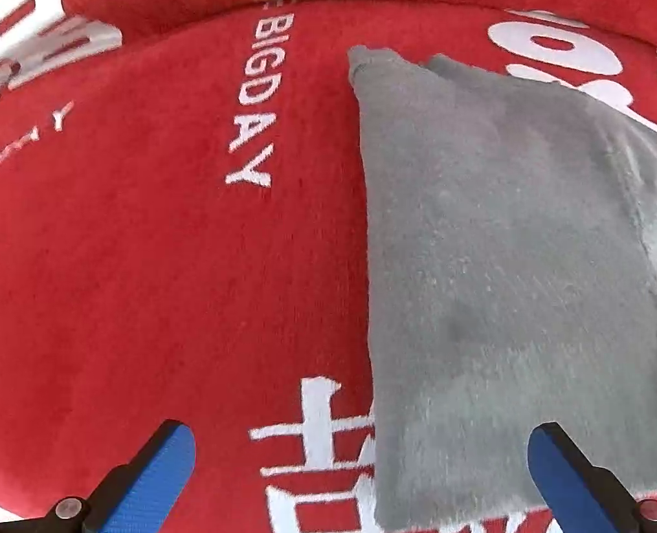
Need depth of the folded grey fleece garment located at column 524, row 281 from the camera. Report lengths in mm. 196
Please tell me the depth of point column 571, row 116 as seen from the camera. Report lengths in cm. 21.5
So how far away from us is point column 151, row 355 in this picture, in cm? 26.6
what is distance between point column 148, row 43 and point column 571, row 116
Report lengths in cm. 39.0
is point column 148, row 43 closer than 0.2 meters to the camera No
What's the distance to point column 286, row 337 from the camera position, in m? 0.253
